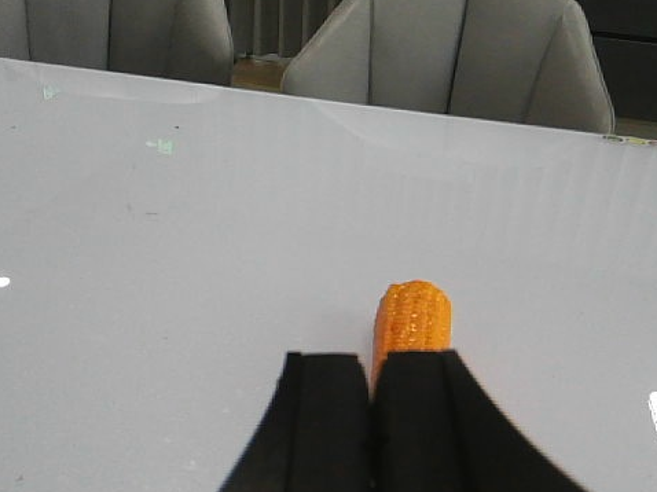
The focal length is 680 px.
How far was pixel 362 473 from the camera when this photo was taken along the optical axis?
0.087 meters

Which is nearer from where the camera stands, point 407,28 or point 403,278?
point 403,278

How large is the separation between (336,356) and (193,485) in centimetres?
23.9

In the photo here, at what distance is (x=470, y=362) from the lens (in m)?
0.419

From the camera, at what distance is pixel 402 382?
0.350ft

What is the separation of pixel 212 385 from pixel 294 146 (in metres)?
0.395

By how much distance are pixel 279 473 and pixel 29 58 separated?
126.2cm

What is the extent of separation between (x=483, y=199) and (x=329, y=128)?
232 mm

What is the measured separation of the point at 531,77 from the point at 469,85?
3.73 inches

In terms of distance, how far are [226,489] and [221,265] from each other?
427 mm

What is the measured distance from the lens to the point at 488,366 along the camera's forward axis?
418mm

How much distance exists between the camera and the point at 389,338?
1.220 feet

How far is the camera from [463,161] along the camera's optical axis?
28.83 inches

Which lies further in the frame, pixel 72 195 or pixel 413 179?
pixel 413 179

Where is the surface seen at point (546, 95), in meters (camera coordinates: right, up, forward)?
(0.308, 0.213, 0.940)

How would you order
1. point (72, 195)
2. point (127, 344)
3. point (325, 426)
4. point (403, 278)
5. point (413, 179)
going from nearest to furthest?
point (325, 426) < point (127, 344) < point (403, 278) < point (72, 195) < point (413, 179)

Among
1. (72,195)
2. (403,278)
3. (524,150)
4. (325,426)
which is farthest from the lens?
(524,150)

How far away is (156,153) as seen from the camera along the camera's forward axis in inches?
27.06

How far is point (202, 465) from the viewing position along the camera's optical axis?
0.338 metres

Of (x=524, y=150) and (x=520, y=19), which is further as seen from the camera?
(x=520, y=19)

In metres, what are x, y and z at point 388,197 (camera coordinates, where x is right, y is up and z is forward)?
(0.056, 0.046, 0.632)

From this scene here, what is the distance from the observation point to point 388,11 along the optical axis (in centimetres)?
101.0

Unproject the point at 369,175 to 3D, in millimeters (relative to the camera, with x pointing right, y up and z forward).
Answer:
(41, 71, 677)
